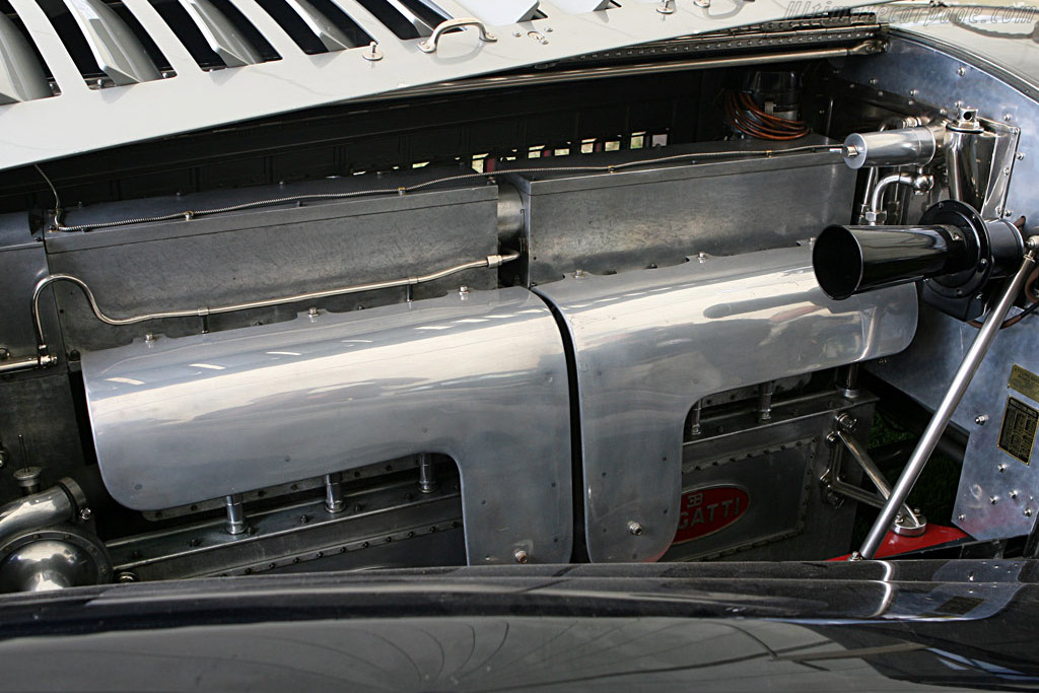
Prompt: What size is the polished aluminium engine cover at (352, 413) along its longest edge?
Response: ~0.47 m

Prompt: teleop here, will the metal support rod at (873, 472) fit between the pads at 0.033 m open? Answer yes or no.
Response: Yes

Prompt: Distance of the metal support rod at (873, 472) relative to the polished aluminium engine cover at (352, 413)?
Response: ~0.65 m

